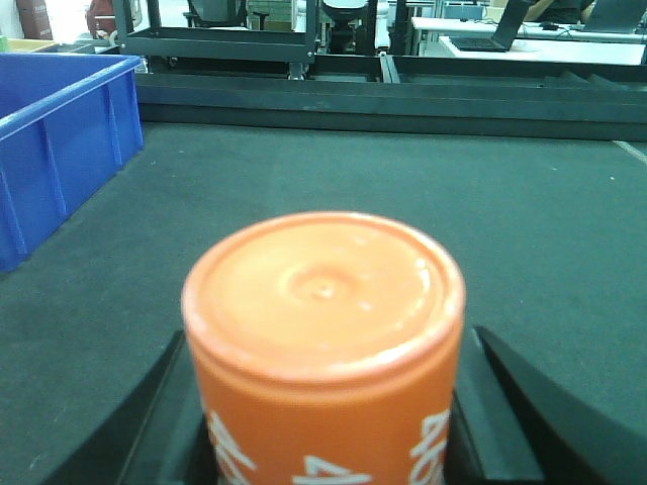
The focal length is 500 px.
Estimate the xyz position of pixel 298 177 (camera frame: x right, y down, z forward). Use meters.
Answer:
(-0.044, -0.084, 0.873)

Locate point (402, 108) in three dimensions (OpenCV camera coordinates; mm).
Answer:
(166, -247, 1061)

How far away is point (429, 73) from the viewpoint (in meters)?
1.889

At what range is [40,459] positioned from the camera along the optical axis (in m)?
0.389

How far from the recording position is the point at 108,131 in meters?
0.830

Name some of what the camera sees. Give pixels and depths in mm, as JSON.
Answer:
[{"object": "blue plastic bin", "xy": [56, 141], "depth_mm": 677}, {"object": "orange capacitor", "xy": [325, 303], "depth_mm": 81}, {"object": "black frame rail", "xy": [404, 95], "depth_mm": 1091}]

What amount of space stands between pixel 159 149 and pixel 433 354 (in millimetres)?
978

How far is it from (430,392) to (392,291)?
1.7cm

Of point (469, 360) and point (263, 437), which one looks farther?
point (469, 360)

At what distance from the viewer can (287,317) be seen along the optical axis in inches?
3.10

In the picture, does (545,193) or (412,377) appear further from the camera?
(545,193)

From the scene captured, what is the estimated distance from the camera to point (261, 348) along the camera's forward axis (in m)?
0.073

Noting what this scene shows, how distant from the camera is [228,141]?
1.017 metres

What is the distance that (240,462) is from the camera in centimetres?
7.9

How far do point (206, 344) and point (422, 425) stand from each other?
3.5 centimetres

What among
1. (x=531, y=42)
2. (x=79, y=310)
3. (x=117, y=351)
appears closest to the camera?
(x=117, y=351)

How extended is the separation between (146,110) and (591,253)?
91.0cm

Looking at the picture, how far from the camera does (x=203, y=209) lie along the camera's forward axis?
76.1 centimetres
